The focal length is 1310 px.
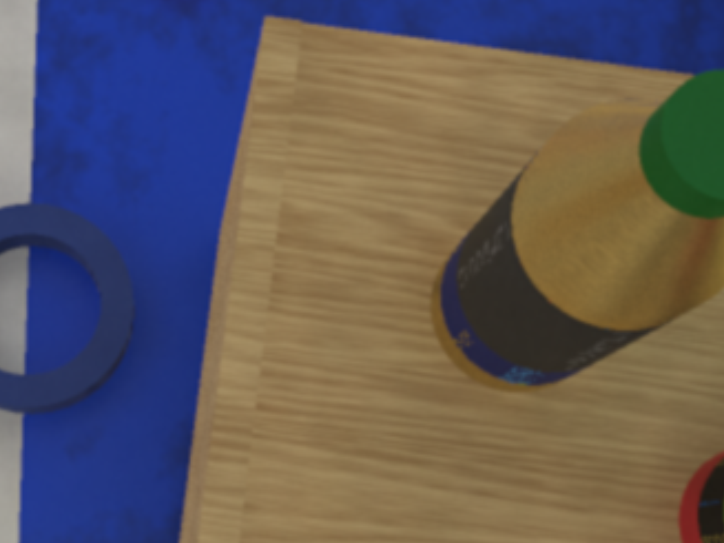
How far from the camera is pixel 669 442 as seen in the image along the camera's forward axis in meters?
0.454

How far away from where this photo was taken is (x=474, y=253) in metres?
0.395

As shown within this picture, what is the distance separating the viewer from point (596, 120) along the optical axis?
338 mm

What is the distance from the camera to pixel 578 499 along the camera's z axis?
0.443m

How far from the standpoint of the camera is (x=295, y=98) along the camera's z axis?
46.3 cm

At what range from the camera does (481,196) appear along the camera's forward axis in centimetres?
46.5

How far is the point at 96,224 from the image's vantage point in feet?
2.328

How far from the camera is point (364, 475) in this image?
43.3 centimetres
